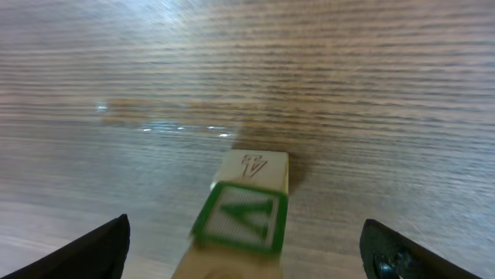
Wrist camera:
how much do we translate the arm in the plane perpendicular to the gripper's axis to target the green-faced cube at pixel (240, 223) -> left 1 millimeter; up 8 millimeters
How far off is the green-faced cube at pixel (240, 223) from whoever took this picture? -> 87 millimeters
